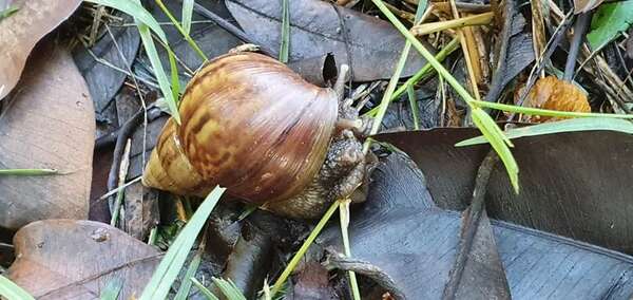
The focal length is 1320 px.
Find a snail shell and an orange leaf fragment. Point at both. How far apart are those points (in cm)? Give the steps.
Snail shell: at (246, 131), depth ~ 38.4 cm
Orange leaf fragment: at (556, 98), depth ~ 40.2 cm
Difference across the image ~ 9.4 cm
Depth difference = 40.2 - 38.4 = 1.8 cm
Total distance = sqrt(difference across the image**2 + depth difference**2) = sqrt(9.4**2 + 1.8**2) = 9.6 cm
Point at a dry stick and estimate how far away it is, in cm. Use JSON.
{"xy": [543, 59], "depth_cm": 41.3}
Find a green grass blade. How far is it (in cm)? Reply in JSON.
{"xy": [388, 94], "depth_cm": 41.4}
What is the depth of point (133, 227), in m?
0.419
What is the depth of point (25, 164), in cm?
41.3
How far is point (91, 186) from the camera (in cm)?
42.1
